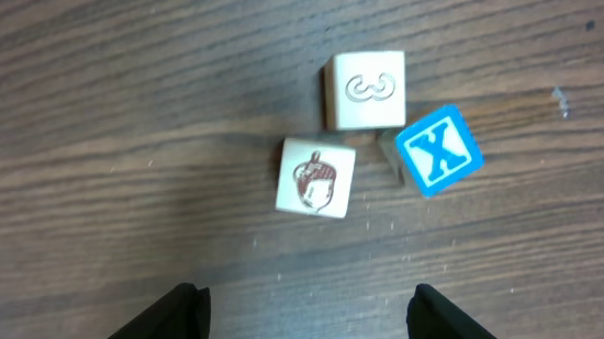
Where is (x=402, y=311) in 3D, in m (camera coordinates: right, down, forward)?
(0.055, 0.078, 0.194)

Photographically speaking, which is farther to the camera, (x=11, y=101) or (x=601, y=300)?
(x=601, y=300)

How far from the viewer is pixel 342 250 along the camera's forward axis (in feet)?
0.612

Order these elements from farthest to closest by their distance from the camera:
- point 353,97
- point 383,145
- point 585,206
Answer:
point 585,206, point 383,145, point 353,97

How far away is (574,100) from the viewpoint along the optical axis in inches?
7.27

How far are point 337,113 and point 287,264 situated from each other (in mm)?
85

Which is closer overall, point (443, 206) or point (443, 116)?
point (443, 116)

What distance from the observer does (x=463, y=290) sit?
19.5 cm

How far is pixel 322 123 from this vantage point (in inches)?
6.97

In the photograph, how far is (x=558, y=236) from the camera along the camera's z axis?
19.4 cm

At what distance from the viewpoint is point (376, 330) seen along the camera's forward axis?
0.194 meters

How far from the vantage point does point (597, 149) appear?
7.44 inches

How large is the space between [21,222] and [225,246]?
10.2cm

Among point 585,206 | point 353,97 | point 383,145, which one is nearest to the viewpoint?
point 353,97

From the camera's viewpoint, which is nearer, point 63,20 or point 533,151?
point 63,20

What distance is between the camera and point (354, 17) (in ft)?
0.563

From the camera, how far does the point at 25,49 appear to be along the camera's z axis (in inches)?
6.42

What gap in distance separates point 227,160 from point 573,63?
18.1cm

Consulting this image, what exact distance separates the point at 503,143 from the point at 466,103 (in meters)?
0.029

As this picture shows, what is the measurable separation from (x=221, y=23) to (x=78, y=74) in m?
0.071

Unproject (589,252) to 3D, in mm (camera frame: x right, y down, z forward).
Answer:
(159, 46, 197)

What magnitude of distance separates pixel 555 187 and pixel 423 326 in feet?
0.505

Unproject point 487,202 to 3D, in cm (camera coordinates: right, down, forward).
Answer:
(9.8, 1.7, 18.9)
